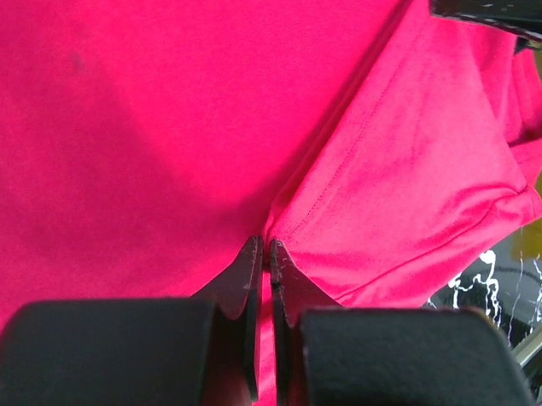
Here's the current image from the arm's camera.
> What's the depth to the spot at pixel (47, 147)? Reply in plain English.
From the lens, the spot at pixel (47, 147) is about 11.1 centimetres away.
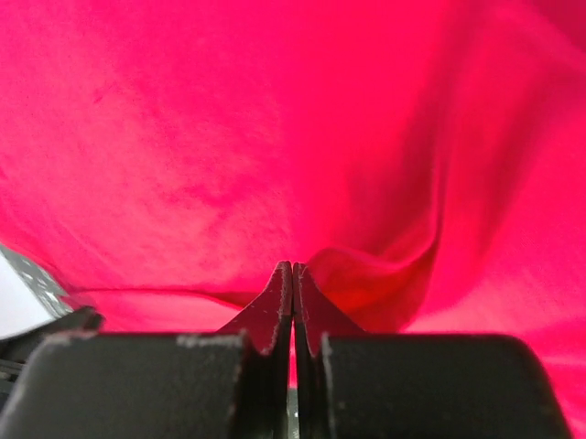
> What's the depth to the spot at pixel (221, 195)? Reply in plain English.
From the lens, the spot at pixel (221, 195) is about 21.1 centimetres away.
